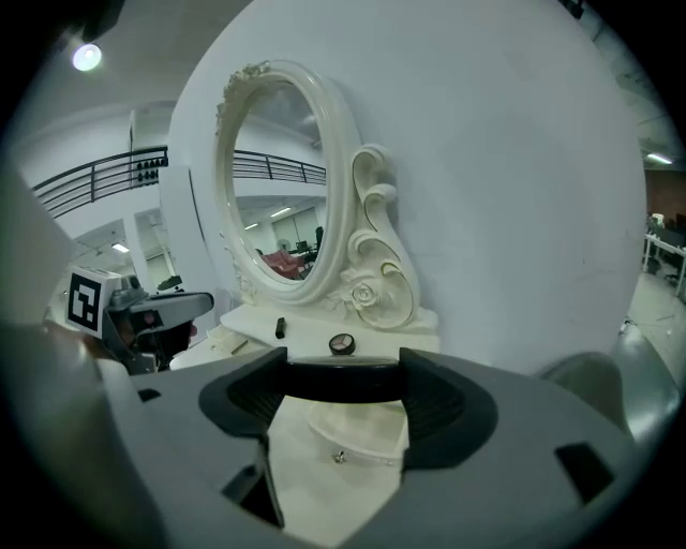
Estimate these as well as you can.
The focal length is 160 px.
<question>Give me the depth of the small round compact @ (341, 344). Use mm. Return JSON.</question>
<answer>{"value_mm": 285}</answer>
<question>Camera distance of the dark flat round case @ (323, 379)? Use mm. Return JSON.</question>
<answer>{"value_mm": 73}</answer>
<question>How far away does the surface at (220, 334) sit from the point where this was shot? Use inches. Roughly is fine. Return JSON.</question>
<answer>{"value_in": 19}</answer>
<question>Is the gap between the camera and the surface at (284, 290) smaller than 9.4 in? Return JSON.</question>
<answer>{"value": false}</answer>
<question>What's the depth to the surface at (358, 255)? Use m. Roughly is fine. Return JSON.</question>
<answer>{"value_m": 0.27}</answer>
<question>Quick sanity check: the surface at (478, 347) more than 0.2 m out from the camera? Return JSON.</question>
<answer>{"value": true}</answer>
